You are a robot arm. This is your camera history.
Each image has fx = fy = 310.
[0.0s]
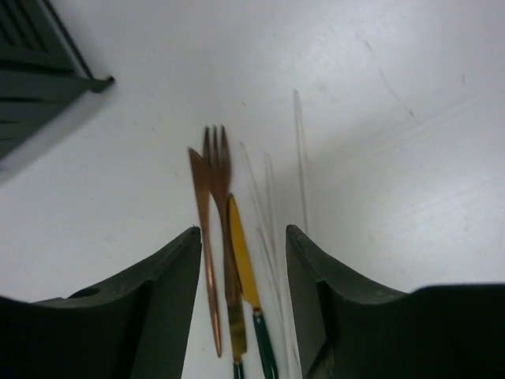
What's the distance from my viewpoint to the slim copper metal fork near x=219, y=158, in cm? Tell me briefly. Approximately 26.4 cm.
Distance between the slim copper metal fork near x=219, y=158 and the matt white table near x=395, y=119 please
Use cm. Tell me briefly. Straight line: 14.0 cm.
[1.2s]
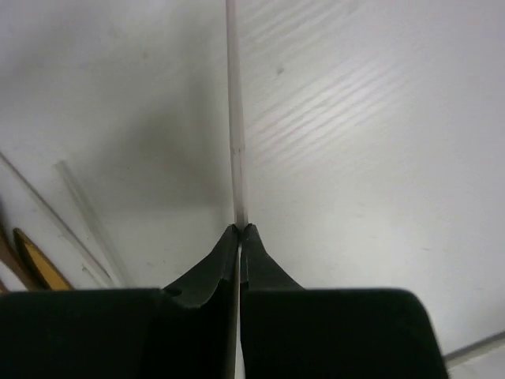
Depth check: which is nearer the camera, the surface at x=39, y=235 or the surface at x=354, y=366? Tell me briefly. Going with the surface at x=354, y=366.
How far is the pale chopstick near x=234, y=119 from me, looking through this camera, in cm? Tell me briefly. 14.7 cm or so.
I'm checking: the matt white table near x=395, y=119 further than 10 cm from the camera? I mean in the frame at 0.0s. yes
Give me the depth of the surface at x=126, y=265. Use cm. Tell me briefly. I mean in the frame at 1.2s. Close to 18.6 cm.
